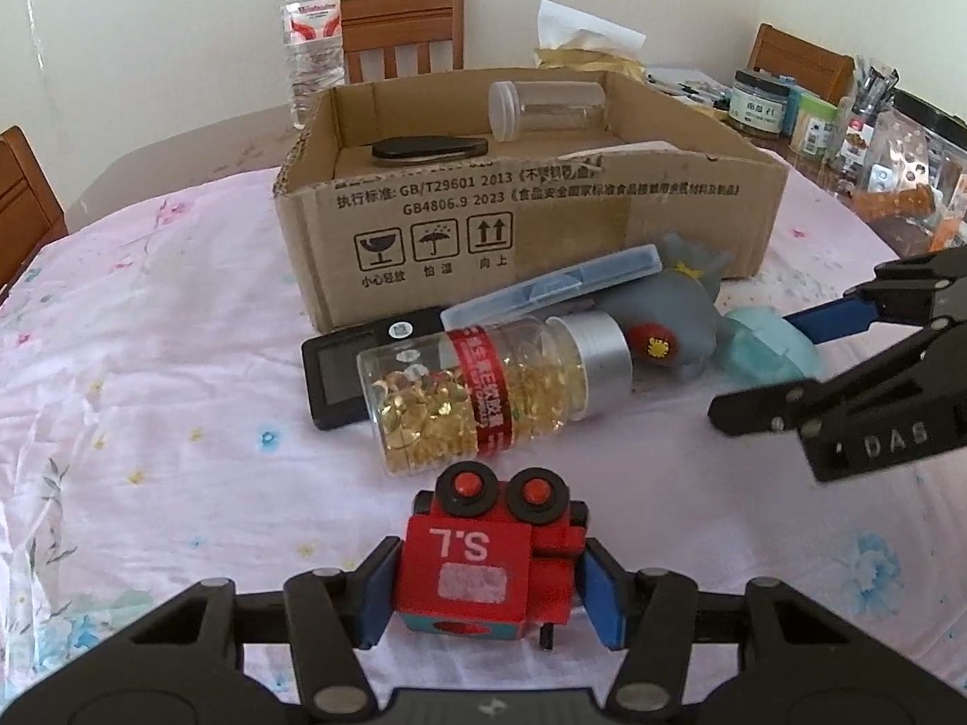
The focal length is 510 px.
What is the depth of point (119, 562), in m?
0.154
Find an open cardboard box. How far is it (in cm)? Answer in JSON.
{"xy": [532, 241], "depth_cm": 21.8}
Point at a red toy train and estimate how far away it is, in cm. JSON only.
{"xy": [491, 557], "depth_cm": 12.8}
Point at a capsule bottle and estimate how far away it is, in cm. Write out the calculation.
Pixel: (491, 392)
Edge pixels: (369, 415), (630, 357)
Size in the image = √((630 - 369)² + (415 - 357)²) = 267 px
Actual size ≈ 9.0 cm
Distance from the camera = focal length × actual size / size in the image = 510 × 9.0 / 267 = 17.2 cm
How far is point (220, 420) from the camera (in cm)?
19.9
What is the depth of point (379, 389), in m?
0.157
